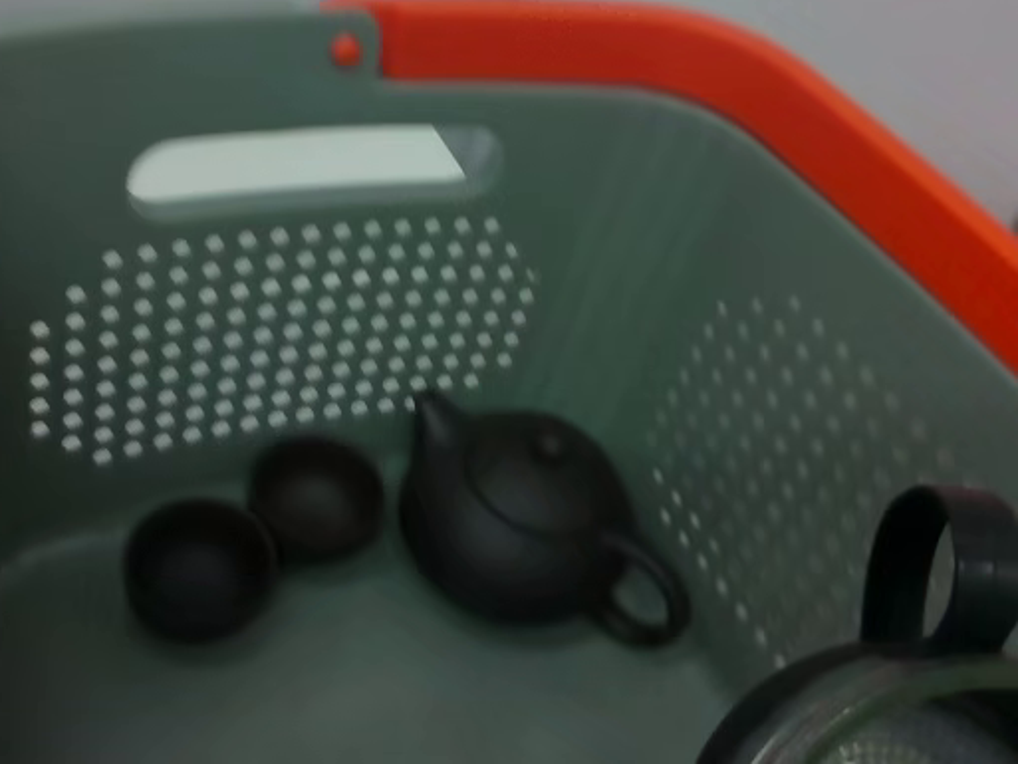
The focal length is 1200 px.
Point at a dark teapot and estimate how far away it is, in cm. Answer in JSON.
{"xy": [516, 516], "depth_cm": 37.9}
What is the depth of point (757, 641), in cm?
38.7
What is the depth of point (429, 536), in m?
0.393
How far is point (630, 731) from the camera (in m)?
0.384
